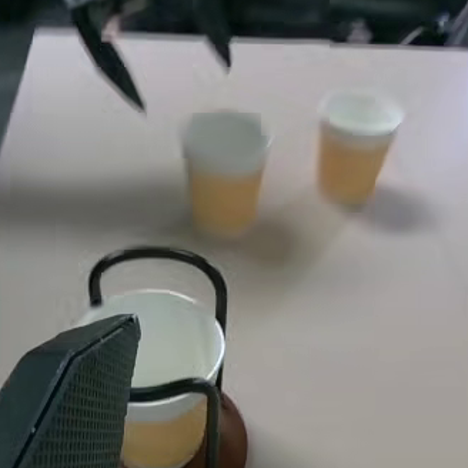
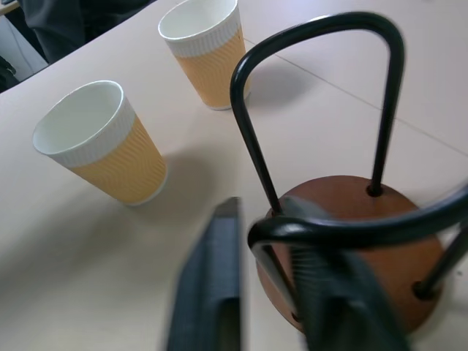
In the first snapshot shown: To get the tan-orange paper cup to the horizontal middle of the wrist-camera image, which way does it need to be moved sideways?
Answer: left
